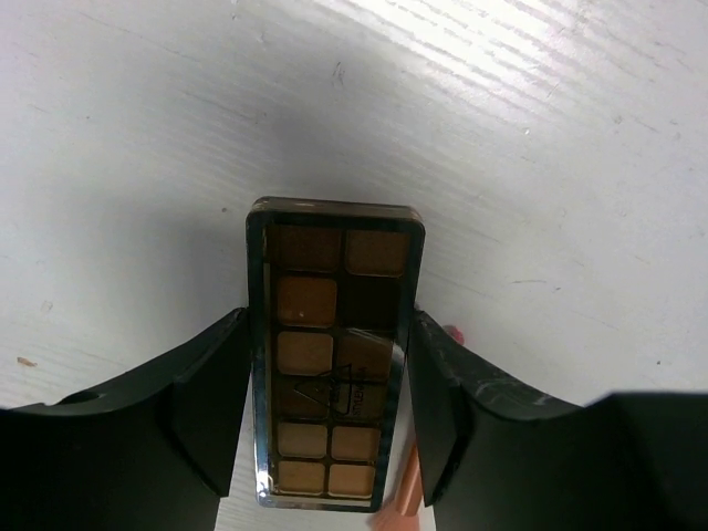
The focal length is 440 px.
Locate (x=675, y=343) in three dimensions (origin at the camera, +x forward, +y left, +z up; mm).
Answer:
(155, -119, -27)

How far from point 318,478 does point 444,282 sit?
9.3 centimetres

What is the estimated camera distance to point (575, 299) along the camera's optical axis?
5.79 inches

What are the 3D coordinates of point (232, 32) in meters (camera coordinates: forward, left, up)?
(0.113, 0.029, 0.062)

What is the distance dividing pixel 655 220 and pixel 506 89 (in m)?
0.065

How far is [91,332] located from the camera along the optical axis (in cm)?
15.4

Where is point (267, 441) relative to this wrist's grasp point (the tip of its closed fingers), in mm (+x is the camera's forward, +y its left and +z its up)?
(11, 24, -47)

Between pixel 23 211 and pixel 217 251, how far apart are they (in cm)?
6.1

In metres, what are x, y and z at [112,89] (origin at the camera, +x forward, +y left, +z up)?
(0.119, 0.064, 0.050)

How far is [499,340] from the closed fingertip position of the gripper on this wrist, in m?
0.061

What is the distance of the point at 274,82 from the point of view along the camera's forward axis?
0.118m

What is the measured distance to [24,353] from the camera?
0.158 m

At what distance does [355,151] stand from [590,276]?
0.088 meters

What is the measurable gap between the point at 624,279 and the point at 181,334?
0.502 feet

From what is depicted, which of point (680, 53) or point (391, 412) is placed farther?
point (391, 412)

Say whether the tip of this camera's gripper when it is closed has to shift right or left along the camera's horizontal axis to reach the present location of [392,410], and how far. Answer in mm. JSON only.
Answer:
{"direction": "right", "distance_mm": 22}

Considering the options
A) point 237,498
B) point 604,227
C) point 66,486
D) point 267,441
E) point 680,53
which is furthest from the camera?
point 237,498

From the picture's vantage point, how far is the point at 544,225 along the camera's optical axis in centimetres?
13.5

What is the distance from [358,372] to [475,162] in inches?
3.03

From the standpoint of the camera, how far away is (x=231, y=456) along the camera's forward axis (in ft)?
0.394

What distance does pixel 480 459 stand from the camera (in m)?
0.067

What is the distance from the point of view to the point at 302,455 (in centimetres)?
16.5

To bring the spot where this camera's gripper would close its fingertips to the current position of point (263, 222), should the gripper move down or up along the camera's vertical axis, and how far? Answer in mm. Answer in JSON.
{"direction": "up", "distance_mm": 30}

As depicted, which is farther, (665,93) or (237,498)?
(237,498)

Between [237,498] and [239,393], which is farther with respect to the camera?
[237,498]

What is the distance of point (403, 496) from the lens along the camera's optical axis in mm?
181

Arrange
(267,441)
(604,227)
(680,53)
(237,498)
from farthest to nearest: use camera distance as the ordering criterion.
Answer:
(237,498) > (267,441) > (604,227) > (680,53)
